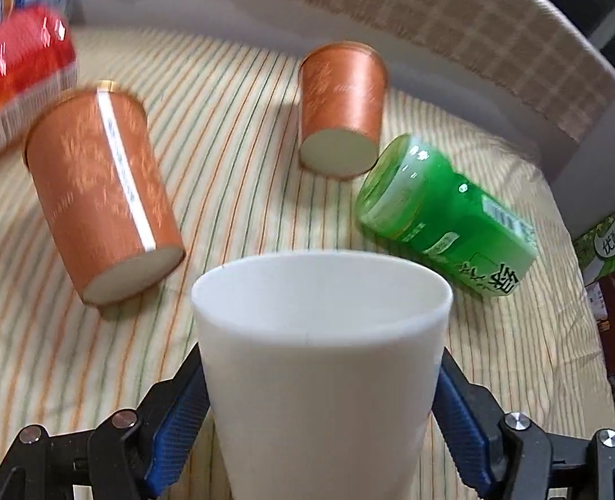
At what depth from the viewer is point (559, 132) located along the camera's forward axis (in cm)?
38.5

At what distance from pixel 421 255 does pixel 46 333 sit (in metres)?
0.228

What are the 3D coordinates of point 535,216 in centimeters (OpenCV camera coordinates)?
(23.9, -3.7, 31.1)

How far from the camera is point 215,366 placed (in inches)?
3.11

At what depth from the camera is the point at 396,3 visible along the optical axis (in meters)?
0.269

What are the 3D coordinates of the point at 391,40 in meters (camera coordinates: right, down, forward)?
(0.084, -0.217, 0.307)

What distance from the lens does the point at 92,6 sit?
250mm

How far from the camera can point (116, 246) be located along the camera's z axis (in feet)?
0.369

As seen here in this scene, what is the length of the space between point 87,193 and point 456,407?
0.466ft

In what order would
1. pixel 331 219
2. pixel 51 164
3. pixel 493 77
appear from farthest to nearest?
pixel 493 77
pixel 331 219
pixel 51 164

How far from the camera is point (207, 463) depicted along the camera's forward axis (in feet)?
0.416

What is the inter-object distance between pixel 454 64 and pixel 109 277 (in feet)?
1.249

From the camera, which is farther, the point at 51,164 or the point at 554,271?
the point at 554,271

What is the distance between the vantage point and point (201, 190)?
0.648 ft

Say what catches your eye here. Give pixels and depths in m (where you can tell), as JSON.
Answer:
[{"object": "red packet", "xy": [4, 77]}, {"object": "green bottle", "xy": [446, 224], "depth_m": 0.187}, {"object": "plain white cup", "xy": [321, 383], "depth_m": 0.067}]

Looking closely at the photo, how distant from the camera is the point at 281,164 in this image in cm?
22.9

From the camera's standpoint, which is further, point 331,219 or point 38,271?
point 331,219

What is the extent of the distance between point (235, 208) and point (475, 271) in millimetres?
150
